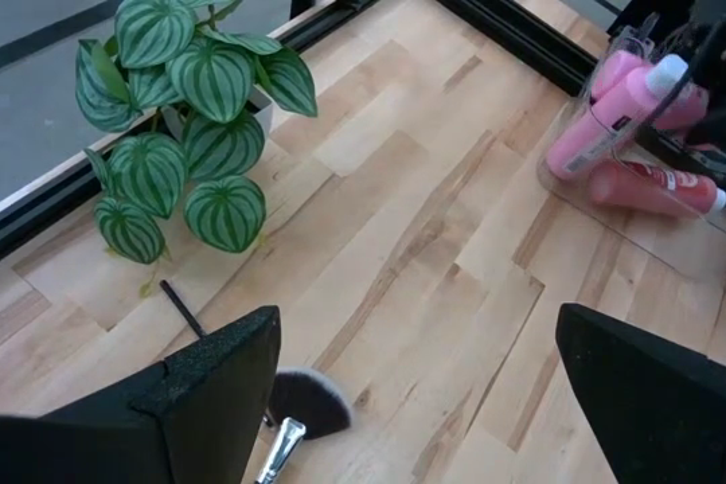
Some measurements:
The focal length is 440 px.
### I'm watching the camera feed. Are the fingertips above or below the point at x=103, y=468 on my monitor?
In the shot, the fingertips are above the point at x=103, y=468.

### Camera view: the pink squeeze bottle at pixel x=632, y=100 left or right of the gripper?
Right, as far as I can tell.

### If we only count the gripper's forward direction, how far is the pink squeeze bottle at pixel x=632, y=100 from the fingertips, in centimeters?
About 30.5 centimeters.

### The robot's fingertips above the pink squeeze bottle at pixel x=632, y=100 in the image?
No.

